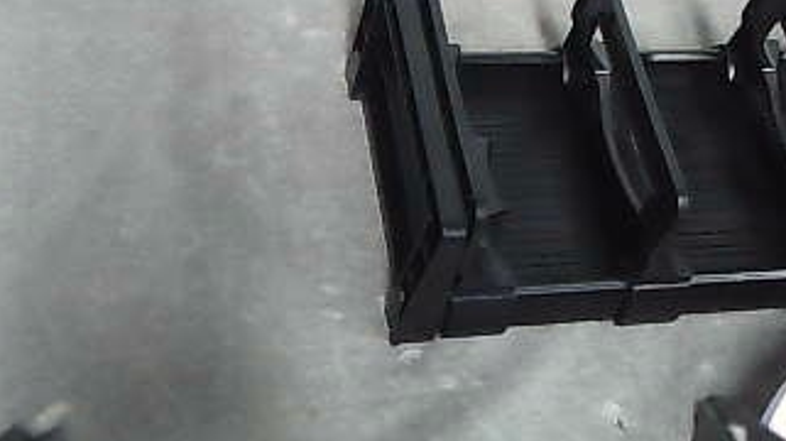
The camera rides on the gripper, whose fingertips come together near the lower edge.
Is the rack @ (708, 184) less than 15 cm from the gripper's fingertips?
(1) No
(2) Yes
1
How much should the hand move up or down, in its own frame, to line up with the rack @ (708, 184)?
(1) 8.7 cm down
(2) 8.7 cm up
1
